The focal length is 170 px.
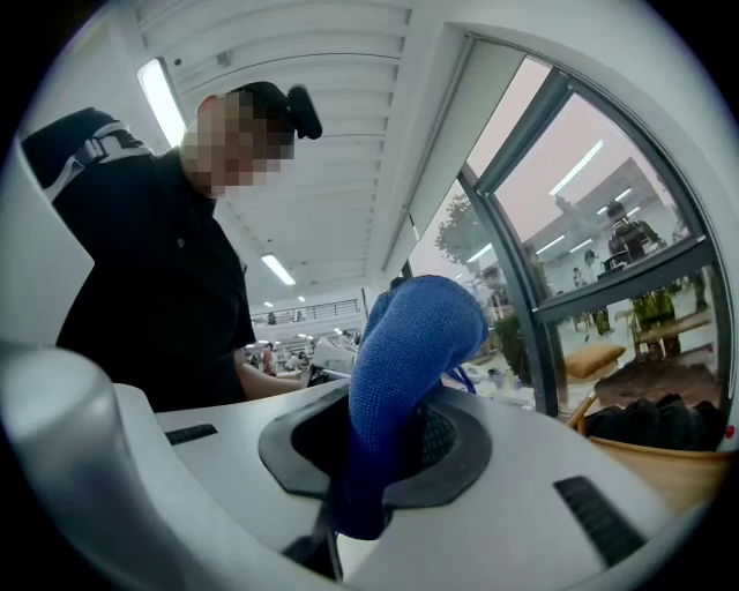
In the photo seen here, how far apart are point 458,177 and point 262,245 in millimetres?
2654

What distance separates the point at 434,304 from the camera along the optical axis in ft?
0.233

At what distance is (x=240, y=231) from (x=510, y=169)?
8.881 feet

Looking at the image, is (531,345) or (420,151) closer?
(531,345)

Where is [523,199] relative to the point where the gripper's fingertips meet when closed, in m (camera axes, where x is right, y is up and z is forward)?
(0.790, 0.555, 0.587)

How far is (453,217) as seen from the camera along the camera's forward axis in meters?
1.300

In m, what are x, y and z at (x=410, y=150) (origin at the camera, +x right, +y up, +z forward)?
(0.291, 1.221, 1.230)

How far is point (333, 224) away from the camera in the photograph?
7.730 feet

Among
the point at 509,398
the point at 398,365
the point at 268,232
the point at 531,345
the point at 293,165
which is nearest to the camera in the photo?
the point at 398,365

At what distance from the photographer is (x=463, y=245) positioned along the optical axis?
4.229 ft

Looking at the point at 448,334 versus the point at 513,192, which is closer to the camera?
the point at 448,334

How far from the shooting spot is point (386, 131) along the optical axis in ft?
4.190

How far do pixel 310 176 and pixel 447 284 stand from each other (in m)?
2.050

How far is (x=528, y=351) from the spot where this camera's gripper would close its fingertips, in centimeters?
105.9

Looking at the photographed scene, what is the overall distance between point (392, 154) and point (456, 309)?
187.1 centimetres

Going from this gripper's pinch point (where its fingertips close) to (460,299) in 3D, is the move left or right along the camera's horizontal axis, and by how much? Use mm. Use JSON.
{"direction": "right", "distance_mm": 44}

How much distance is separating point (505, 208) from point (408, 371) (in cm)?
119.5

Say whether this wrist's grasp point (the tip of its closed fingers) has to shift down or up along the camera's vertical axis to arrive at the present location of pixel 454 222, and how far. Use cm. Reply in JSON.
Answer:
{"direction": "up", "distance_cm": 63.9}

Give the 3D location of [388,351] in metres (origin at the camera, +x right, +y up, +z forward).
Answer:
(0.005, -0.023, 0.066)

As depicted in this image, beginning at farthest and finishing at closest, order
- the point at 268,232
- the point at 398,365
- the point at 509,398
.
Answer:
1. the point at 268,232
2. the point at 509,398
3. the point at 398,365

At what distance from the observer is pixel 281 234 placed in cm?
225.4

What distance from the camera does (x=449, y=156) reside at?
1025 mm

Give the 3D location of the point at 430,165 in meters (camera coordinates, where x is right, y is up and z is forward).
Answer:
(0.470, 1.122, 1.292)

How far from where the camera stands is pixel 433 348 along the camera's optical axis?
2.62 inches

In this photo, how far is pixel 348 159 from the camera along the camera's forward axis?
4.887 feet

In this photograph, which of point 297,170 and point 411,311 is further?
point 297,170

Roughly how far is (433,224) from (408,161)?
2.103 ft
